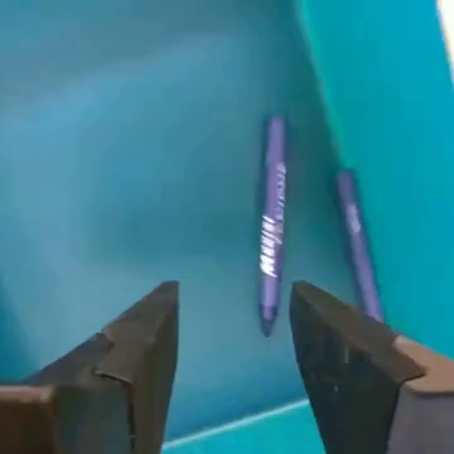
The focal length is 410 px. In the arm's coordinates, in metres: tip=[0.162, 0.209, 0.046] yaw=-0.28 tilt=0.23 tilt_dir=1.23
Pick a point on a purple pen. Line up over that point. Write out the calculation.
Purple pen: pixel (271, 220)
Spot straight below the gripper: (227, 258)
Gap right in the picture: about 0.017 m
Gap up in the picture: about 0.015 m
Picture right, in the arm's axes = (cos(yaw), sin(yaw)) = (cos(-0.28), sin(-0.28)) = (0.961, -0.276)
Picture up, in the arm's axes = (-sin(yaw), cos(yaw)) = (0.276, 0.961)
Move = gap right * picture right + gap up * picture up = 0.017 * (0.961, -0.276) + 0.015 * (0.276, 0.961) = (0.020, 0.010) m
Target = tip + move = (0.162, 0.209) + (0.020, 0.010) = (0.182, 0.219) m
Distance to move = sqrt(0.020^2 + 0.010^2) = 0.022 m
Lined up before moving (within 0.02 m)? 0.022 >= 0.02, so no
